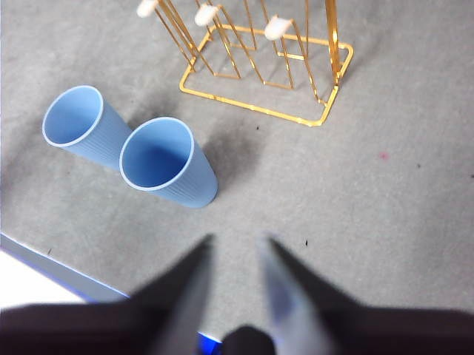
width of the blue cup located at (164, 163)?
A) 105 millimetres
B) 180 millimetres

A

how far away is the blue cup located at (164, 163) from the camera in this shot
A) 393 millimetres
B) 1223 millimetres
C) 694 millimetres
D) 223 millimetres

A

